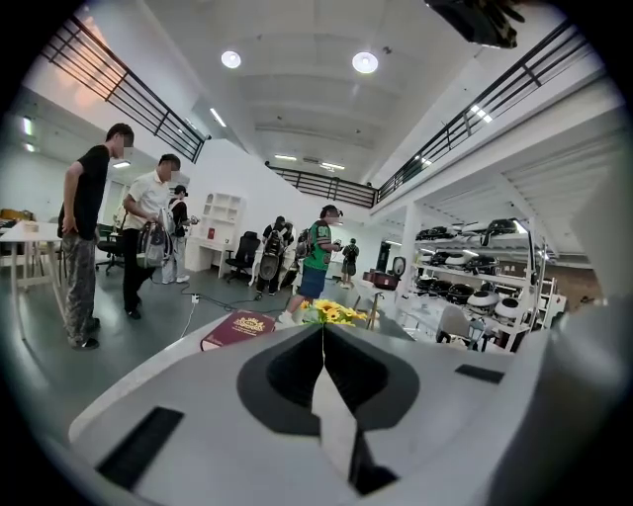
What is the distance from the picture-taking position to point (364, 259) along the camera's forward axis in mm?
5389

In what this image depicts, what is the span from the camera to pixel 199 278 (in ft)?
8.42

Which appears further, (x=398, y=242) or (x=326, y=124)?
(x=398, y=242)

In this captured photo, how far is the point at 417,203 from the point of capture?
257.7 cm

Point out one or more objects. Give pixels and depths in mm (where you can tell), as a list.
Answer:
- open grey floor [159, 306]
- dark red book [238, 329]: 382 mm

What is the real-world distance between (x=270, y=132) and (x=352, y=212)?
454.9 cm

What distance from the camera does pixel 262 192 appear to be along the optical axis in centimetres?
320.7

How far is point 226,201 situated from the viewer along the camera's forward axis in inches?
123.03

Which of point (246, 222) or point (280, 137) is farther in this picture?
point (280, 137)

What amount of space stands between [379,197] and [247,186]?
3953mm

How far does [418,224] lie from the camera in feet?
8.51

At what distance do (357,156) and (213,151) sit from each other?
490.8 centimetres

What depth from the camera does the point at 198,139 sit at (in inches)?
116.75

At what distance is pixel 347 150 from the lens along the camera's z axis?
508.4 cm

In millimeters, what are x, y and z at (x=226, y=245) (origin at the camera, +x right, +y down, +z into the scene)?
(-2118, -141, 3076)

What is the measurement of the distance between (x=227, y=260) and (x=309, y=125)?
513.2cm

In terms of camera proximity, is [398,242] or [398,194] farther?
[398,242]

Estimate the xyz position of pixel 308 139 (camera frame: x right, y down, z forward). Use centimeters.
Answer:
(-46.8, -429.8, 493.6)
